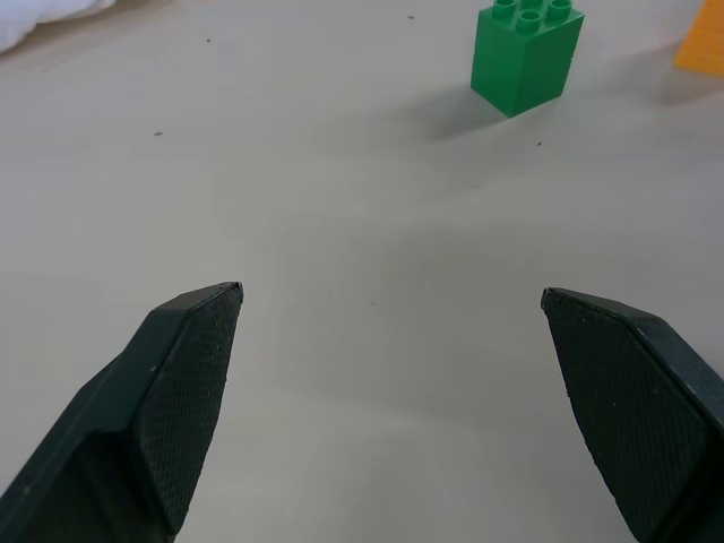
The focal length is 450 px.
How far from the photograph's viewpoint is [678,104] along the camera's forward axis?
194mm

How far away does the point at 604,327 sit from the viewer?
79 mm

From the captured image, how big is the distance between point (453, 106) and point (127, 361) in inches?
7.70

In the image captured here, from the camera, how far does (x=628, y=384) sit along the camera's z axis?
0.234 feet

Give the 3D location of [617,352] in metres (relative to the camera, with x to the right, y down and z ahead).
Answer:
(0.043, 0.013, 0.075)

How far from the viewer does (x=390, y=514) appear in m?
0.101

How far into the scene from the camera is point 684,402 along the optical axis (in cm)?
6.1

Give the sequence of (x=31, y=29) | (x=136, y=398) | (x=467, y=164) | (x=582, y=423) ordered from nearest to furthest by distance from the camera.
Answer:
(x=136, y=398)
(x=582, y=423)
(x=467, y=164)
(x=31, y=29)

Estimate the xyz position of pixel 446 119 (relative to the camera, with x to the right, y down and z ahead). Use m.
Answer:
(0.040, -0.074, 0.212)

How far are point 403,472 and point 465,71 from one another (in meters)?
0.204

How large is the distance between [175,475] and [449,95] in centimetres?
20.9

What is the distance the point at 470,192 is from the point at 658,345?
0.121 meters

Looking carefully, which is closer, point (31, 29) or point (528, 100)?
point (528, 100)

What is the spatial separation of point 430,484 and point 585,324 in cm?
5.2

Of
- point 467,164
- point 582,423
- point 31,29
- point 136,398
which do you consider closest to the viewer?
point 136,398

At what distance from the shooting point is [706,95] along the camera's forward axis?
0.640 ft

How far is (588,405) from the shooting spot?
0.270ft

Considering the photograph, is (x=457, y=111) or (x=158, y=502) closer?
(x=158, y=502)

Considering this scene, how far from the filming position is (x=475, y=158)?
0.633ft

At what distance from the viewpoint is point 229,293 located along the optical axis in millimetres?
95

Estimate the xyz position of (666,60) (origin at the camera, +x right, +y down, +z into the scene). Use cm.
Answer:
(14.8, -10.3, 21.3)

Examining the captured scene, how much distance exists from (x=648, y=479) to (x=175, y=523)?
72 mm

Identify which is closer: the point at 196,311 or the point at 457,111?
the point at 196,311
